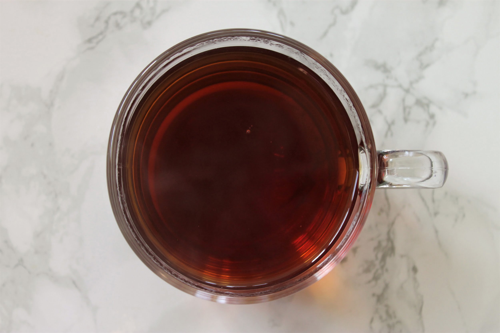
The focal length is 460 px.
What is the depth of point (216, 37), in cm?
16.2
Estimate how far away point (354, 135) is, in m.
0.166
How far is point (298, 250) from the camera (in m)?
0.171
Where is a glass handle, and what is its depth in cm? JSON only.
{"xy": [411, 169], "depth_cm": 15.4}
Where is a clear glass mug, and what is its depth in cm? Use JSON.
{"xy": [366, 184], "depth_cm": 16.4}
